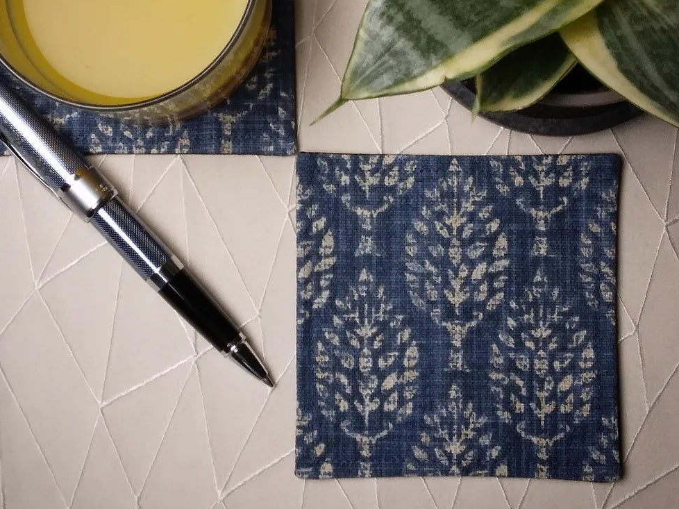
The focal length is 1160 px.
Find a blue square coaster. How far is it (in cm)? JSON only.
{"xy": [457, 315], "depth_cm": 37.2}
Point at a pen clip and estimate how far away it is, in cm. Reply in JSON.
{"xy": [2, 136], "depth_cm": 37.1}
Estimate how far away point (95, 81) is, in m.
0.337
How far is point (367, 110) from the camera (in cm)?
37.4
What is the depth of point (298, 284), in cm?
37.1
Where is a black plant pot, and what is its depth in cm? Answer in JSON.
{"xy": [558, 107], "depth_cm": 31.1}
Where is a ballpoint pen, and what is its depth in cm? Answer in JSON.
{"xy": [98, 207], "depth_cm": 36.6}
